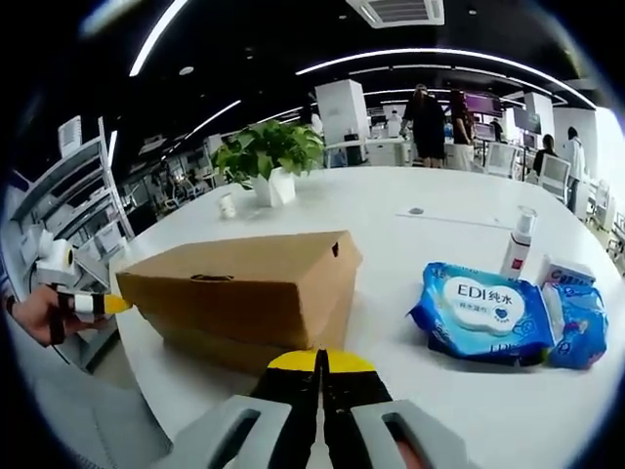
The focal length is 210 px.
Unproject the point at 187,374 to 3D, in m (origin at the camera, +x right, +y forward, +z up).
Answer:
(-0.174, 0.191, -0.160)

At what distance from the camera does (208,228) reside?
664mm

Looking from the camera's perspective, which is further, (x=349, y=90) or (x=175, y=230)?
(x=349, y=90)

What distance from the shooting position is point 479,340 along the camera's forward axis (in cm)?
14.2

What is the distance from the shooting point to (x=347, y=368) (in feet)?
0.27

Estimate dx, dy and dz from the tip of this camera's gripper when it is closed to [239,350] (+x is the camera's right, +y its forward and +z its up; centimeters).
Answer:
(-7.7, 1.7, -2.5)

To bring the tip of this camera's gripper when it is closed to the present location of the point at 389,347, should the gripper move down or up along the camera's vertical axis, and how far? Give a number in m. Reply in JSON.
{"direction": "down", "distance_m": 0.047}

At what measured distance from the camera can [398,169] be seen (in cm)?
88.6

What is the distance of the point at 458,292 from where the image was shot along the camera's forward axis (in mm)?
193

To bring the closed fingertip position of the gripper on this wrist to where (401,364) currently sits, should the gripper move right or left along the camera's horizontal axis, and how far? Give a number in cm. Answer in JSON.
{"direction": "right", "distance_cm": 7.0}

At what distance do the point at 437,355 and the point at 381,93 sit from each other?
6.89 m

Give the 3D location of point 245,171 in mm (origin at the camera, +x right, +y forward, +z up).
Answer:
(-241, 596, 258)

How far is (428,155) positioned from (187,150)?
617.7cm

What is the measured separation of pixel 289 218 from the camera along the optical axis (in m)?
0.56

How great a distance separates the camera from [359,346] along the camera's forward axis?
0.676 feet

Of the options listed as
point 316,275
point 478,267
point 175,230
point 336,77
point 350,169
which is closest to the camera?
point 316,275

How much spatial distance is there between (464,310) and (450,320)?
2.3cm

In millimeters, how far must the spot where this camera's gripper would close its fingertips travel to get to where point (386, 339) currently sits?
107

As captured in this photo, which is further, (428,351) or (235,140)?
(235,140)

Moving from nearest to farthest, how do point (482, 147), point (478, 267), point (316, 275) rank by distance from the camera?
point (316, 275) < point (478, 267) < point (482, 147)

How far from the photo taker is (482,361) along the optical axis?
13.7 centimetres

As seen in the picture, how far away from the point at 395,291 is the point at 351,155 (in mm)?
4377

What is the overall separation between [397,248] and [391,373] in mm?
227

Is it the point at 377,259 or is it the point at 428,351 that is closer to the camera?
the point at 428,351

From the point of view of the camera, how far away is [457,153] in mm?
1989

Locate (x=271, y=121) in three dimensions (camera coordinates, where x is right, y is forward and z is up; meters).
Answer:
(-0.150, 0.531, 0.400)

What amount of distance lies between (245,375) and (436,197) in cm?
60.7
